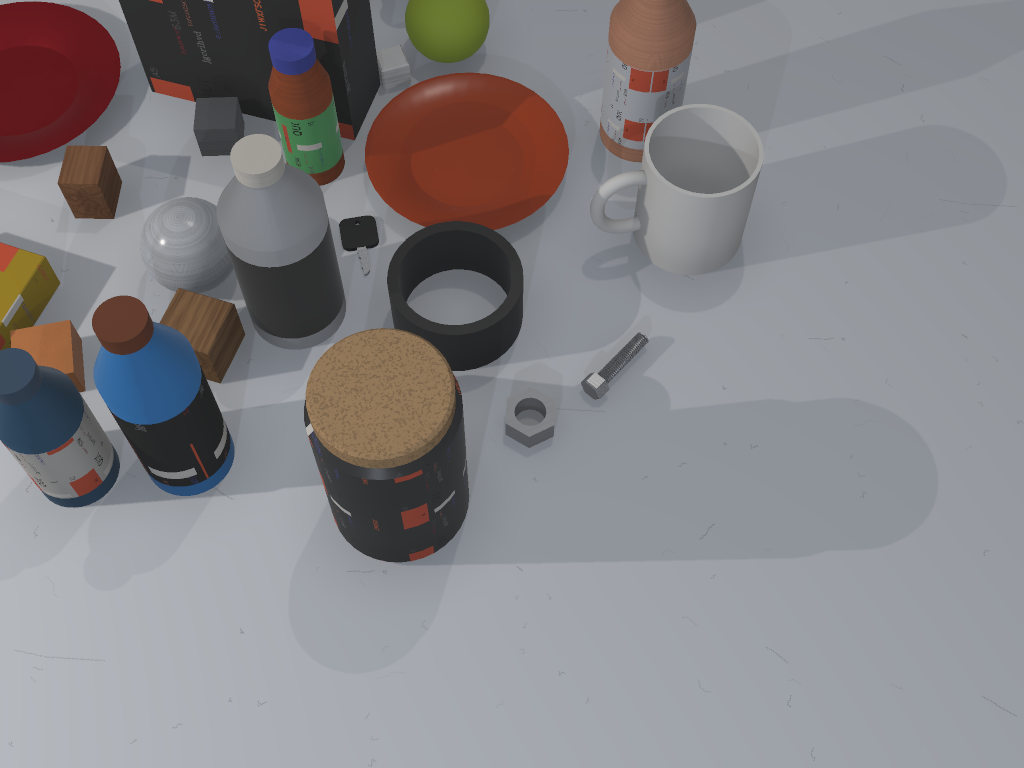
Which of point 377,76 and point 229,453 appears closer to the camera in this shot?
point 229,453

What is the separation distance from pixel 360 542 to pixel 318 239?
7.47 inches

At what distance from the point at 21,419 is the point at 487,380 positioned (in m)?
0.298

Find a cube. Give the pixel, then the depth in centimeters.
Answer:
(218, 125), 92.7 centimeters

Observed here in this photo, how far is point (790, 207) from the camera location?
3.050ft

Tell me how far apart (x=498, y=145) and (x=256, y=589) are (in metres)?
0.380

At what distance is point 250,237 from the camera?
764mm

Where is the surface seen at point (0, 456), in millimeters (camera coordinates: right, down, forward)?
(-337, 48, 831)

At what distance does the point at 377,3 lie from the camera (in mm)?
1028

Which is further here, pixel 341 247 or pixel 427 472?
pixel 341 247

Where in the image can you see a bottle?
(160, 398)

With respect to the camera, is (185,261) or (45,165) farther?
(45,165)

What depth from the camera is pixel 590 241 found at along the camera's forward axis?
0.915m

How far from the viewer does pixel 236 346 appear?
0.866m

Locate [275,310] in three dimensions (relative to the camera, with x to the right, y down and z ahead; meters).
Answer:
(-0.155, -0.048, 0.827)

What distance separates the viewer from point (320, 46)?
34.51 inches

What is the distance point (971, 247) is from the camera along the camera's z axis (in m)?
0.913

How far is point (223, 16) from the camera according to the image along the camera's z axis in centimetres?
88.0

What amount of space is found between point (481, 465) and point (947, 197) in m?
0.406
